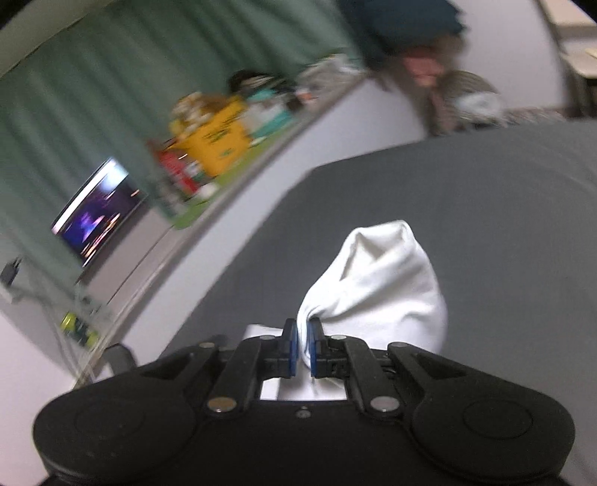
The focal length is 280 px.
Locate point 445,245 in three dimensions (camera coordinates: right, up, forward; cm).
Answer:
(20.1, -0.1, 34.1)

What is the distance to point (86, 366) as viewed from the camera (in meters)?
0.467

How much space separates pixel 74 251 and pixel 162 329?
16.66 inches

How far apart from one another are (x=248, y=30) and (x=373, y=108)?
2.706ft

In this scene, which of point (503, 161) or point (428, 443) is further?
point (503, 161)

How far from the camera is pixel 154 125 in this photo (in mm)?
1164

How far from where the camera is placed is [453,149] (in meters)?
0.488

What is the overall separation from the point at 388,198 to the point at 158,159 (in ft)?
3.538

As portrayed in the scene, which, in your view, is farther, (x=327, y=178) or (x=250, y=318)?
(x=327, y=178)

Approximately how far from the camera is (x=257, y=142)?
105.8 centimetres

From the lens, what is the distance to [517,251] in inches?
10.13

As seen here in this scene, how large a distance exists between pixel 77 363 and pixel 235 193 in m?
0.642

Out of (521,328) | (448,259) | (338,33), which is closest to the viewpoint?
(521,328)

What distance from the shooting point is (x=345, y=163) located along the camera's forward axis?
0.765m

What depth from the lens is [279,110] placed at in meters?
1.154

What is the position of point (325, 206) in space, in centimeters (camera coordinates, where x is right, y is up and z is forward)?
(6.2, 8.7, 64.7)

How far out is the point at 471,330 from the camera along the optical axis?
0.776 feet
